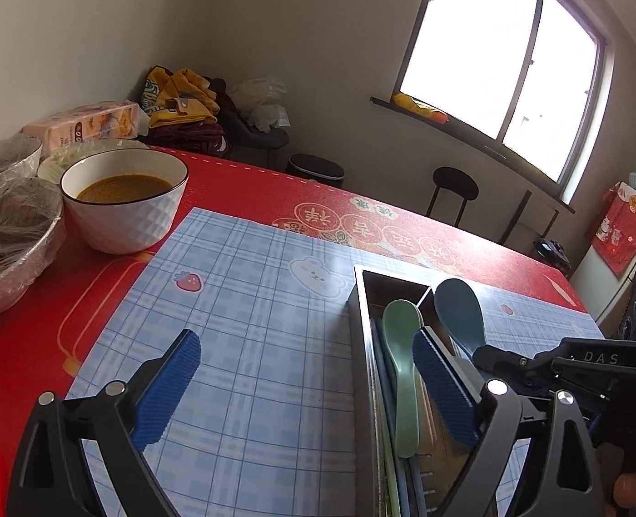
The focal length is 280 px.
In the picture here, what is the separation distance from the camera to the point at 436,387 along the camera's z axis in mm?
87

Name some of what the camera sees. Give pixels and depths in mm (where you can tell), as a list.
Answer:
- metal tray [358,313]
- green spoon [404,377]: 214 mm

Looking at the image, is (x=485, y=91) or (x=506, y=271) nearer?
(x=506, y=271)

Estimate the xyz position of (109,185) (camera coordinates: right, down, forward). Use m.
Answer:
(-0.248, -0.086, 0.259)

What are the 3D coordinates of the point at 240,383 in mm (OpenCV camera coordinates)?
(-56, 91, 183)

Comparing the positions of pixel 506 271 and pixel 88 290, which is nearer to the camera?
pixel 88 290

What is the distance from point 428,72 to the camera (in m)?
1.061

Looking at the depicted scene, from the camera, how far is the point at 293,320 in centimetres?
24.9

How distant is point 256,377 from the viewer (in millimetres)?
192

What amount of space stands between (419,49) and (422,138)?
1.525 ft

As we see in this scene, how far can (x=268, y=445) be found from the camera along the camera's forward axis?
0.152 meters

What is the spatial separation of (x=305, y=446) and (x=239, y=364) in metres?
0.079

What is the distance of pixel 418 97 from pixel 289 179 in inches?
41.17

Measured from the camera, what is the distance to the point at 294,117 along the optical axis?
1.082 meters

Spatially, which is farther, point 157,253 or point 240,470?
point 157,253

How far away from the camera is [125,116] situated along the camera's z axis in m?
0.430

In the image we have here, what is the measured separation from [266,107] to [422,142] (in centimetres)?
71.0

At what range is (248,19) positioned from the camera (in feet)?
2.693
